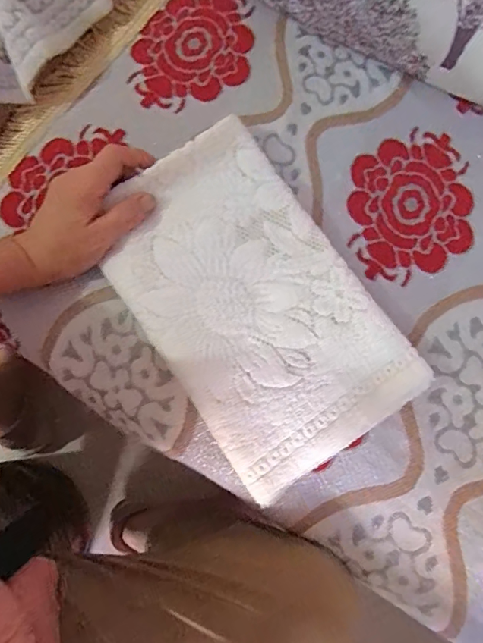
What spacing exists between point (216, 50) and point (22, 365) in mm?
569

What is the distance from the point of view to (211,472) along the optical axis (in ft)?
1.32

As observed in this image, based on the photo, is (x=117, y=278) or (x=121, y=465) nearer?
(x=117, y=278)

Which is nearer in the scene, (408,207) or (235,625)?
(235,625)

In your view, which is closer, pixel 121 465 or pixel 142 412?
pixel 142 412

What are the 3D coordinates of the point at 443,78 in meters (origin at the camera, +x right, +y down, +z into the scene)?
(0.203, -0.245, 0.433)

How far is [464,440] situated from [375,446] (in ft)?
0.27

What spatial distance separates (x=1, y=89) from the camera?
1.477ft

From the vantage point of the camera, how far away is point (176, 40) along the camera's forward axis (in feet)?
1.56

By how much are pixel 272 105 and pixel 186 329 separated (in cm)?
26.3

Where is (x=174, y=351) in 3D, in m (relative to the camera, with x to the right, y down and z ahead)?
(-0.057, 0.025, 0.365)

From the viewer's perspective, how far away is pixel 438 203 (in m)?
0.44

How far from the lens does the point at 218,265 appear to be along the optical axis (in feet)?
1.27

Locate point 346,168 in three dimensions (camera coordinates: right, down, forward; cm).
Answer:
(10.9, -15.8, 44.5)

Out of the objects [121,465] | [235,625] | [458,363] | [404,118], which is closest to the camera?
[235,625]

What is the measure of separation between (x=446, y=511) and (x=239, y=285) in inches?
10.61

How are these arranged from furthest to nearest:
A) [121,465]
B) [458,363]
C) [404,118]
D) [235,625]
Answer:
[121,465], [404,118], [458,363], [235,625]

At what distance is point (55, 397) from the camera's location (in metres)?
0.76

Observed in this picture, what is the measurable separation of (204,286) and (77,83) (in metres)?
0.29

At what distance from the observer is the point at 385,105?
464mm

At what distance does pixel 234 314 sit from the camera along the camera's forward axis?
0.38m

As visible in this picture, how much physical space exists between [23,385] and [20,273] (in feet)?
1.45

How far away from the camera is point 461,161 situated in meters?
0.46
